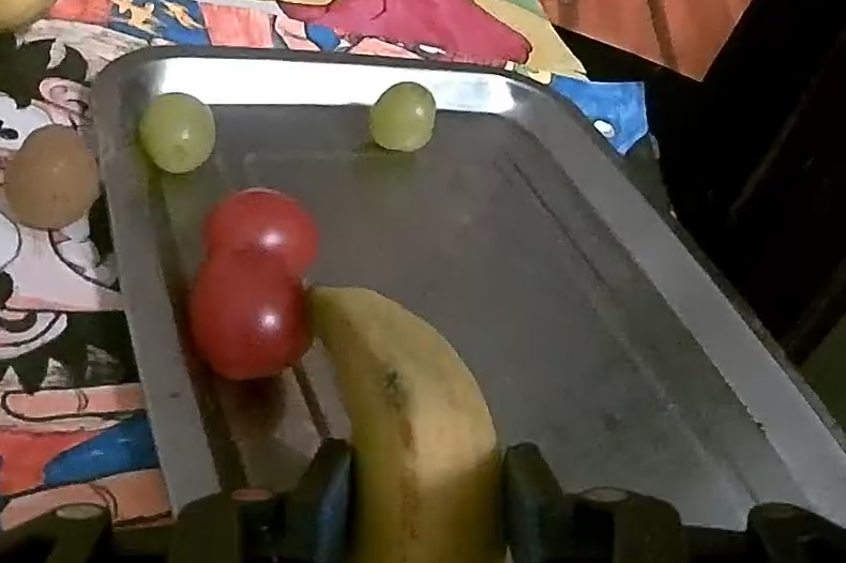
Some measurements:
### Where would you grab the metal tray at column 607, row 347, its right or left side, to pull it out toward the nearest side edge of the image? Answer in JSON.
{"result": "right"}

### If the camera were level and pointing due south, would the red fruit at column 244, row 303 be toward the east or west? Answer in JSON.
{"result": "east"}

